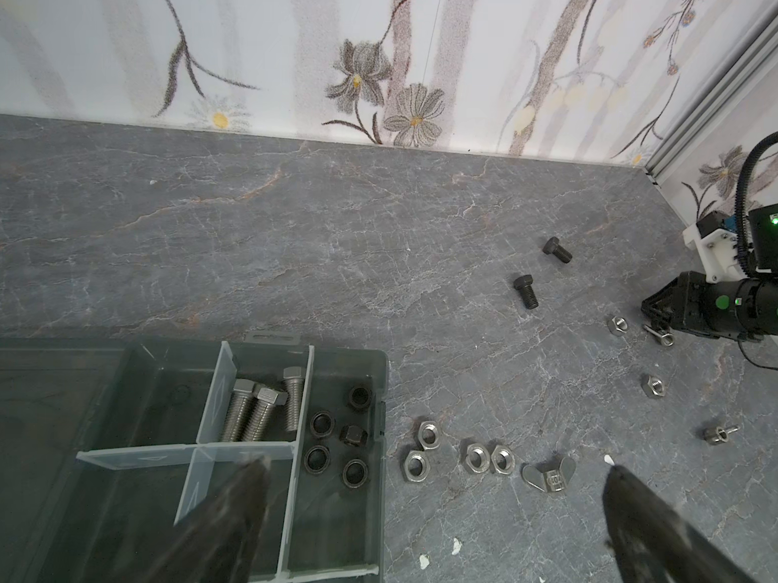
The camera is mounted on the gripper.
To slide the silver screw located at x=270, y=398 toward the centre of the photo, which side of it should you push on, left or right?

left

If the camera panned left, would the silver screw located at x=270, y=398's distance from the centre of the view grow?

no

